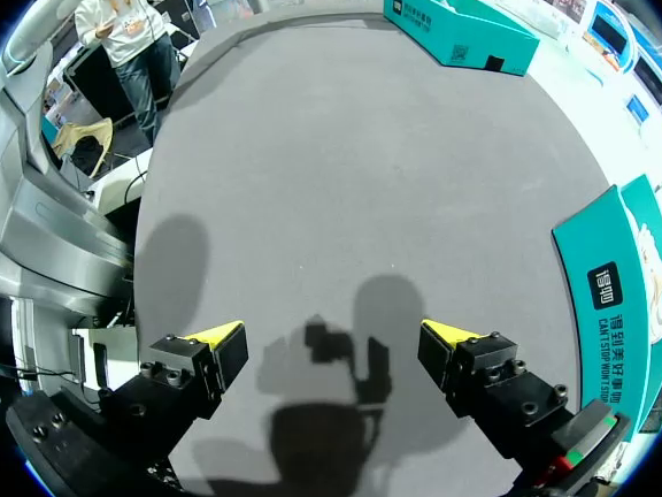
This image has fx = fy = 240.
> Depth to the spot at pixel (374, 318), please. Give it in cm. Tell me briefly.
The spot at pixel (374, 318) lies at roughly 24.2cm from the camera.
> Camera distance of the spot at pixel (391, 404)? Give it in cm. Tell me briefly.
The spot at pixel (391, 404) lies at roughly 21.0cm from the camera.
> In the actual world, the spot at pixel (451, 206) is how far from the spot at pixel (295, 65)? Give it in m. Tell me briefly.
The 3D distance between the spot at pixel (451, 206) and the spot at pixel (295, 65) comes to 0.411m.
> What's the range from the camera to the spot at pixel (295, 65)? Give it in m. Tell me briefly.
From the viewpoint of this photo, the spot at pixel (295, 65) is 0.394m away.
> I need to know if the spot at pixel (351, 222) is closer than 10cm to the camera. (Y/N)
N
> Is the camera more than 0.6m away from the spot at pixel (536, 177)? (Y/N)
N
